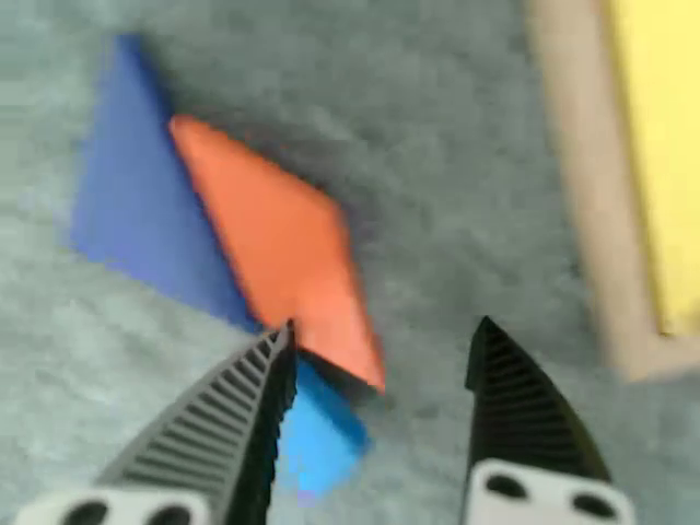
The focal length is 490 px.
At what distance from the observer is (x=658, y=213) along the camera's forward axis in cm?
11.2

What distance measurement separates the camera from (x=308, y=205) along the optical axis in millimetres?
106

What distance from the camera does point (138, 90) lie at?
0.100m

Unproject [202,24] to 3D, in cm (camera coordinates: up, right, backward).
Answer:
(5.0, -3.0, -10.3)

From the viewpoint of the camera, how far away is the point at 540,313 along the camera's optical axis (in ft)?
0.411

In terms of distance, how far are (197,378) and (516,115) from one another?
4.01 inches

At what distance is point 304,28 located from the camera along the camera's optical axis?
4.03 inches

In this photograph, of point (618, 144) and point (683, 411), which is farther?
point (683, 411)

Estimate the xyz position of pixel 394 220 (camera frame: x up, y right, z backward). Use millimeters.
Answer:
(10, 11, -116)

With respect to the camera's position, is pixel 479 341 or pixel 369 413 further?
pixel 369 413

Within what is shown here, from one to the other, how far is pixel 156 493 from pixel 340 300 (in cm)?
5.5

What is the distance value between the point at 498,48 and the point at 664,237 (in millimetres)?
58

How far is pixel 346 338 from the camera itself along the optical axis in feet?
0.390

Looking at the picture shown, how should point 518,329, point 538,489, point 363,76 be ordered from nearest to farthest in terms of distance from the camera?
point 538,489 → point 363,76 → point 518,329

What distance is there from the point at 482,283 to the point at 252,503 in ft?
0.235

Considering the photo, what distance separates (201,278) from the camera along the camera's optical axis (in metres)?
0.114

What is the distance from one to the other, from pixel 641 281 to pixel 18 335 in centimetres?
15.6

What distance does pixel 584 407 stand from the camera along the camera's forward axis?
0.446 ft

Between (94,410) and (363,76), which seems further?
(94,410)

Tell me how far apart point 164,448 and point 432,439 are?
0.259ft

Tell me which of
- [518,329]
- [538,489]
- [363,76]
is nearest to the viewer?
[538,489]

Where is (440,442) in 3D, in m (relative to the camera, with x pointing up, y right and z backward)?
(-0.050, 0.026, -0.139)

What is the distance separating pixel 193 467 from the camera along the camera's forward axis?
0.267ft
